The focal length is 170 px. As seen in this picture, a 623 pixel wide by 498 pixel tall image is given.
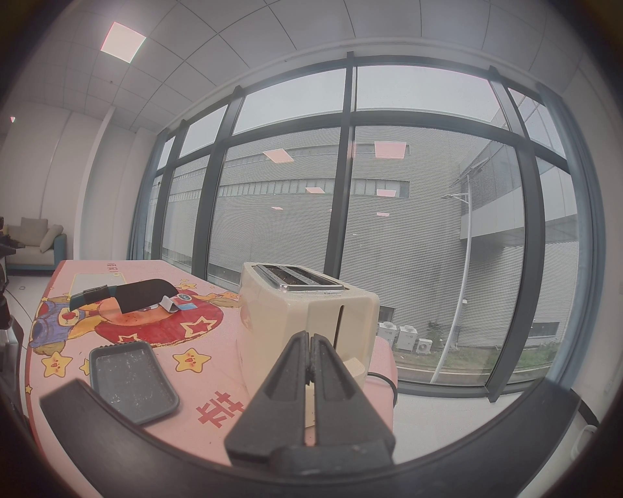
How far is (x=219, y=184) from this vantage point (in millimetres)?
1739

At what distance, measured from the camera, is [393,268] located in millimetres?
999

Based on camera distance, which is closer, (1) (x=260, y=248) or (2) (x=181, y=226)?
(1) (x=260, y=248)

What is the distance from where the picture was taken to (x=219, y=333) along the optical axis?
0.30 metres

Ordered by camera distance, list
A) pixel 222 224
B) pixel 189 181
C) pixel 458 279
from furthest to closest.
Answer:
pixel 189 181 > pixel 222 224 > pixel 458 279

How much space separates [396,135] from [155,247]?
348.1 centimetres

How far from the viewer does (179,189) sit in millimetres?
2121

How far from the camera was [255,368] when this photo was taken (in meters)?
0.14

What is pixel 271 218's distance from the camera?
4.658 ft

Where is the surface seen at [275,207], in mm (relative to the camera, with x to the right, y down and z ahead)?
(-293, -350, 1404)

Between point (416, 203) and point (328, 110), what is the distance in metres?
1.11

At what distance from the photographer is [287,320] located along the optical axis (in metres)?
0.12

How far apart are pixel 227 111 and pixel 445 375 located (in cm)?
335.1

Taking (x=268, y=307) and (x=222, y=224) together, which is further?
(x=222, y=224)

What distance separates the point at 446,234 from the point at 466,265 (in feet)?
0.77

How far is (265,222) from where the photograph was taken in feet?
4.72

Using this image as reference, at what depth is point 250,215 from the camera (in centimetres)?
151.4

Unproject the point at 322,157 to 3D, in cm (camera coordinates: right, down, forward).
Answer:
(9.9, -72.8, 125.2)

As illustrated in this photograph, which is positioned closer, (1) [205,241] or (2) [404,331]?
(2) [404,331]

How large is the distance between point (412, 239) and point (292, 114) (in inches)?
60.96

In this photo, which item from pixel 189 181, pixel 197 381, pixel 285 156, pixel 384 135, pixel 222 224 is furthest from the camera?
pixel 189 181

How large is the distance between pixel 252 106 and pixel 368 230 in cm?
203.6

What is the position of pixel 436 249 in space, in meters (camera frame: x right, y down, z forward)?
(0.786, 0.007, 0.902)
